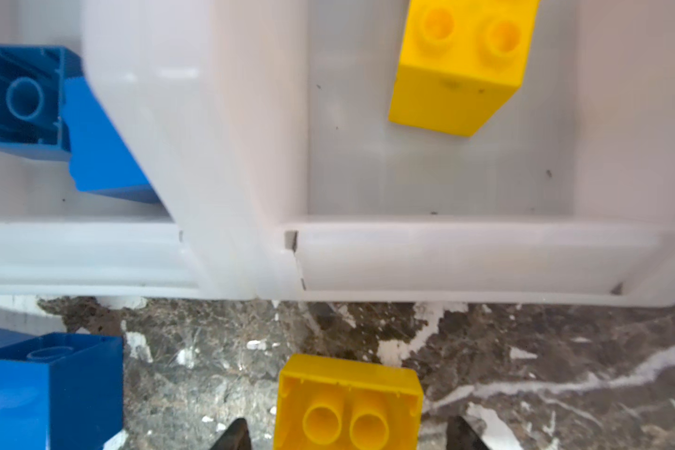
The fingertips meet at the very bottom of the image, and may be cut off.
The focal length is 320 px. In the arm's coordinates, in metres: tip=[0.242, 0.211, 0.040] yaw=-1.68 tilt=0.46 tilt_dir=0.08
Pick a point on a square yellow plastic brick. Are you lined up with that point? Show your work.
Square yellow plastic brick: pixel (347, 424)
Spot straight below the gripper: (346, 416)
Offset right in the picture ~ 0.000 m
Offset up in the picture ~ -0.003 m
Picture right, in the arm's axes = (cos(yaw), sin(yaw)) = (cos(-1.68), sin(-1.68)) = (-0.109, -0.994)
Picture up, in the arm's axes = (-sin(yaw), cos(yaw)) = (0.994, -0.109)
Move = offset right * picture right + offset up * picture up = 0.000 * (-0.109, -0.994) + (-0.003) * (0.994, -0.109) = (-0.003, 0.000) m
Target = tip + move = (0.242, 0.211) + (-0.003, 0.000) = (0.239, 0.211) m
Length of the move = sqrt((-0.003)**2 + 0.000**2) = 0.003 m
Lined up (within 0.02 m)? 0.003 < 0.02, so yes
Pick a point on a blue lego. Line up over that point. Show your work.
Blue lego: pixel (23, 73)
Spot straight below the gripper: (346, 416)
Offset right in the picture ~ -0.115 m
Offset up in the picture ~ 0.111 m
Picture right, in the arm's axes = (cos(yaw), sin(yaw)) = (cos(-1.68), sin(-1.68)) = (-0.109, -0.994)
Picture up, in the arm's axes = (-sin(yaw), cos(yaw)) = (0.994, -0.109)
Move = offset right * picture right + offset up * picture up = -0.115 * (-0.109, -0.994) + 0.111 * (0.994, -0.109) = (0.123, 0.102) m
Target = tip + move = (0.242, 0.211) + (0.123, 0.102) = (0.365, 0.313) m
Length of the move = sqrt(0.123**2 + 0.102**2) = 0.160 m
Lined up before the move (within 0.02 m)? 0.160 >= 0.02, so no
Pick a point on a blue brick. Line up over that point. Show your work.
Blue brick: pixel (41, 388)
Spot straight below the gripper: (346, 416)
Offset right in the picture ~ -0.099 m
Offset up in the picture ~ 0.010 m
Picture right, in the arm's axes = (cos(yaw), sin(yaw)) = (cos(-1.68), sin(-1.68)) = (-0.109, -0.994)
Picture up, in the arm's axes = (-sin(yaw), cos(yaw)) = (0.994, -0.109)
Move = offset right * picture right + offset up * picture up = -0.099 * (-0.109, -0.994) + 0.010 * (0.994, -0.109) = (0.021, 0.097) m
Target = tip + move = (0.242, 0.211) + (0.021, 0.097) = (0.263, 0.308) m
Length of the move = sqrt(0.021**2 + 0.097**2) = 0.099 m
Lined up before the move (within 0.02 m)? 0.099 >= 0.02, so no
